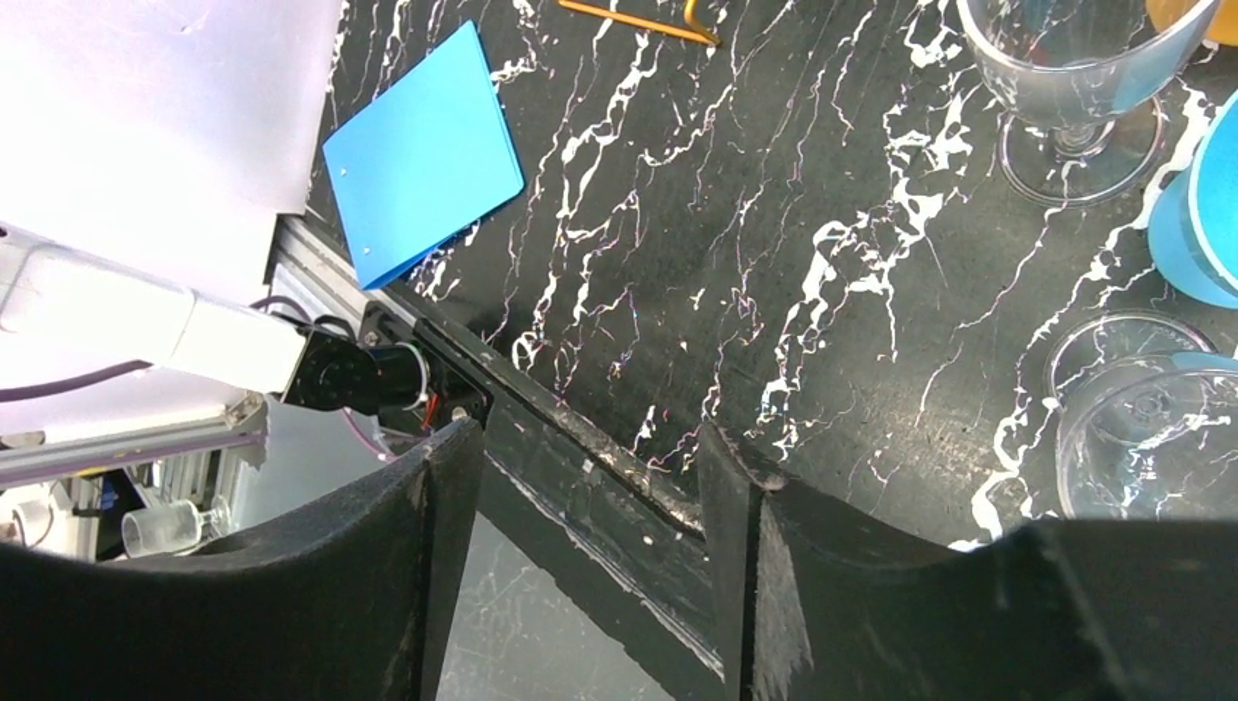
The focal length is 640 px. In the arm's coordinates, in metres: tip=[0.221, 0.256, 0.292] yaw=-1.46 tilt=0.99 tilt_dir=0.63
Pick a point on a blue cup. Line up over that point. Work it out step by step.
Blue cup: at (1193, 227)
Where the gripper would land: (886, 363)
Offset right in the picture ≈ 0.117 m
Offset up in the picture ≈ 0.049 m
Picture right, in the arm's axes = (cos(yaw), sin(yaw)) = (cos(-1.46), sin(-1.46)) = (0.111, -0.994)
Picture up, in the arm's axes = (-sin(yaw), cos(yaw)) = (0.994, 0.111)
Move = offset right * picture right + offset up * picture up = 0.117 * (0.111, -0.994) + 0.049 * (0.994, 0.111) = (0.062, -0.111) m
New position = tip + move = (0.221, 0.256) + (0.062, -0.111) = (0.283, 0.145) m
Distance to move = sqrt(0.062^2 + (-0.111)^2) = 0.127 m
Lined up already (within 0.02 m)? 0.127 >= 0.02, so no
